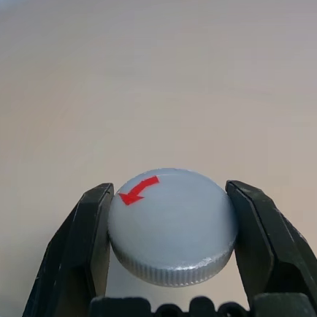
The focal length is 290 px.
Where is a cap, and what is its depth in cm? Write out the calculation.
Location: (172, 225)
Opposite edges: (108, 236), (235, 219)
Apparent size = sqrt((235 - 108)^2 + (236 - 219)^2) = 128 px
Actual size: about 4.9 cm
Depth = focal length * actual size / apparent size = 290 * 4.9 / 128 = 11.1 cm
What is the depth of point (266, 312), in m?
0.061
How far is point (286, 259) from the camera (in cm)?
7.9
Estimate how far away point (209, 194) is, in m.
0.118
